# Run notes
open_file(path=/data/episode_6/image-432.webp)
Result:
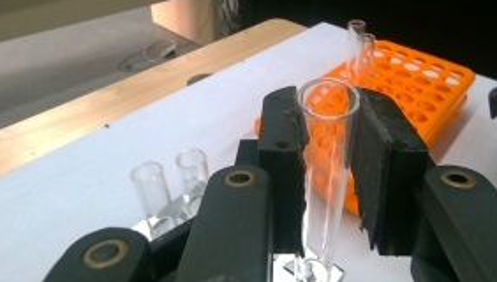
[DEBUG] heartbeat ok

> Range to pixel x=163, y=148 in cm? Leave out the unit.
37.8
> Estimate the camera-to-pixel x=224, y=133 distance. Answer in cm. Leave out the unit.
39.7
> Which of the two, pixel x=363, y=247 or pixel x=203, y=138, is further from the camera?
pixel x=203, y=138
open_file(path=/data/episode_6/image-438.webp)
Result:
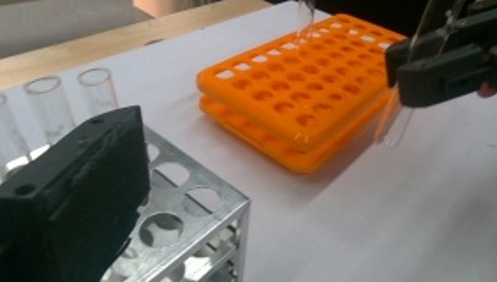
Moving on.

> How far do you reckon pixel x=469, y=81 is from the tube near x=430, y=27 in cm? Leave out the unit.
3.1
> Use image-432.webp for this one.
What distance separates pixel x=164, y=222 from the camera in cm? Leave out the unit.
21.0
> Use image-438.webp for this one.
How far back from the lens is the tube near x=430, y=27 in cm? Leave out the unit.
16.6
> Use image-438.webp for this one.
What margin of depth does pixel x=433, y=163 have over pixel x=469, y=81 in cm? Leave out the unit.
16.0
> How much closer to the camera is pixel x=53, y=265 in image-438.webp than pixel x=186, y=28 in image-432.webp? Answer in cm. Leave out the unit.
202.8
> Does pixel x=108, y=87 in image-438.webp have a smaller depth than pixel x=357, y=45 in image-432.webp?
yes
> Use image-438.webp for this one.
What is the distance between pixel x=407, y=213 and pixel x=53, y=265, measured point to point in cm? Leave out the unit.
26.6
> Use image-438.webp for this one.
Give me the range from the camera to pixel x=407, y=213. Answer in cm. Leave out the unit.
28.1
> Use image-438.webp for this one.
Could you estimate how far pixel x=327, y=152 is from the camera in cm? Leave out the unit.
30.0
